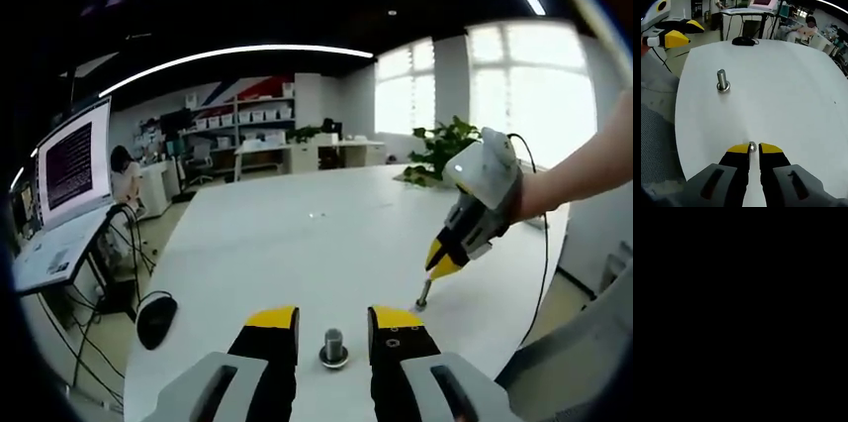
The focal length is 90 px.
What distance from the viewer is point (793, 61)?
342mm

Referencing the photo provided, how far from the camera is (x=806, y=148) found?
17.3 centimetres

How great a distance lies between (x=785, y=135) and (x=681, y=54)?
243.6cm

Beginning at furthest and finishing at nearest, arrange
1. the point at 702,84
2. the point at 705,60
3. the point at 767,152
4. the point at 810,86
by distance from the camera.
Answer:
1. the point at 705,60
2. the point at 810,86
3. the point at 702,84
4. the point at 767,152

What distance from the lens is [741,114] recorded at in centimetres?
21.5

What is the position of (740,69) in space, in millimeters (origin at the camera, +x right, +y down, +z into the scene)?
(-15, -112, 288)

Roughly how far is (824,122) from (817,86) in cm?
15.6

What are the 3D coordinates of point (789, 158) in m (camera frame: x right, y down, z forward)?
(0.102, 0.129, 0.165)

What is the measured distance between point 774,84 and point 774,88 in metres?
0.015

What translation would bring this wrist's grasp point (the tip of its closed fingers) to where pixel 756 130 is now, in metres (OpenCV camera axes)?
(0.003, 0.006, 0.071)

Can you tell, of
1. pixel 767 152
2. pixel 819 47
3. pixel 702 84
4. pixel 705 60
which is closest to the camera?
pixel 767 152

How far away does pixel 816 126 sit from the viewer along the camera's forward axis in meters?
0.203

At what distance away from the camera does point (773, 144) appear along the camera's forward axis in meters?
0.182

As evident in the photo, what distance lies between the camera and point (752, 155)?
17.2cm

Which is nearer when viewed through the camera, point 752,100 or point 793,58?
point 752,100

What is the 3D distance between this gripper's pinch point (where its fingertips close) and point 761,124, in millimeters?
81

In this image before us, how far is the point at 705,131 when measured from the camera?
0.625 ft

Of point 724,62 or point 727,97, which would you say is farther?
point 724,62

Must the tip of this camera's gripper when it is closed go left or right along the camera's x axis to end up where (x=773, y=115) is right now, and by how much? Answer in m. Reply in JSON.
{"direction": "right", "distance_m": 0.048}

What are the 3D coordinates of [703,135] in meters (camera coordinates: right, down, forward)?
(-0.095, 0.073, 0.186)

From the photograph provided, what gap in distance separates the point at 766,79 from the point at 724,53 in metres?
0.212

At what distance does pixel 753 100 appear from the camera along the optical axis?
234 millimetres

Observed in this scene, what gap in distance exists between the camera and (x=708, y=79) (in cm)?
26.4

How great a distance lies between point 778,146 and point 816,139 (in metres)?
0.128

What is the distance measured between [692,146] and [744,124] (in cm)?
13.8

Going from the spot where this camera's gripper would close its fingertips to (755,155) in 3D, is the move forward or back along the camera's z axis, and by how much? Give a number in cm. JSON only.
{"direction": "forward", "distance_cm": 4.5}

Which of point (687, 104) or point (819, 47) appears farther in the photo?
point (819, 47)
